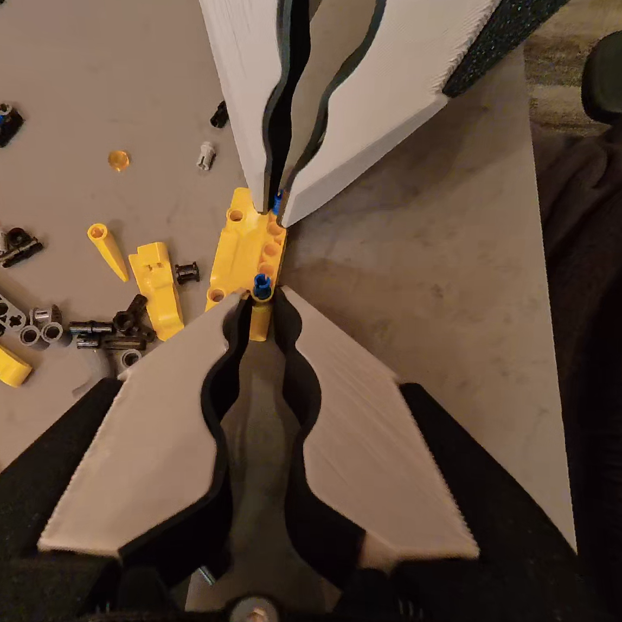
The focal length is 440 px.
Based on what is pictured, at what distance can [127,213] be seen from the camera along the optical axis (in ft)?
0.55

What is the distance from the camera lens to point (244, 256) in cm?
15.8

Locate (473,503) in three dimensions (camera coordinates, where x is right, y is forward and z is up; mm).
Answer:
(26, 72, -32)

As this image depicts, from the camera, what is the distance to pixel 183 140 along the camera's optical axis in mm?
182

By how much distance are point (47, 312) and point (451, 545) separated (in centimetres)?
14.4

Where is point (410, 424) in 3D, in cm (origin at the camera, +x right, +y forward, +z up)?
(1.9, 8.8, -2.3)

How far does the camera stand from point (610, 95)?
32.9 centimetres

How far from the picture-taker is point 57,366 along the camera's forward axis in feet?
0.48

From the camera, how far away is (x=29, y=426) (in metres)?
0.14

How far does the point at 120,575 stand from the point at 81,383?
10.5 cm

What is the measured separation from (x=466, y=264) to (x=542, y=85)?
4.136 feet

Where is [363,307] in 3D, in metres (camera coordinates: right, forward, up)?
(0.017, 0.164, 0.000)

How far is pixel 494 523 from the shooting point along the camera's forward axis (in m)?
0.07

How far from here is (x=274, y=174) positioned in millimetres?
135

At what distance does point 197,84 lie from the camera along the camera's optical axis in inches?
7.58
